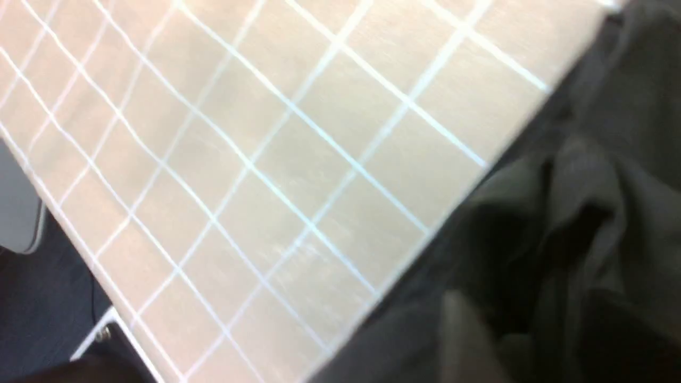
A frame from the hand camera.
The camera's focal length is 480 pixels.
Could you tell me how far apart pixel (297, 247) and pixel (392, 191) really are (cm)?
~5.9 cm.

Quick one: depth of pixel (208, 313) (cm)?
~27.1 cm.

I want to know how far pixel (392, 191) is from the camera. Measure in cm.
~23.0 cm.

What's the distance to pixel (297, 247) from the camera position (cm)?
~24.9 cm.

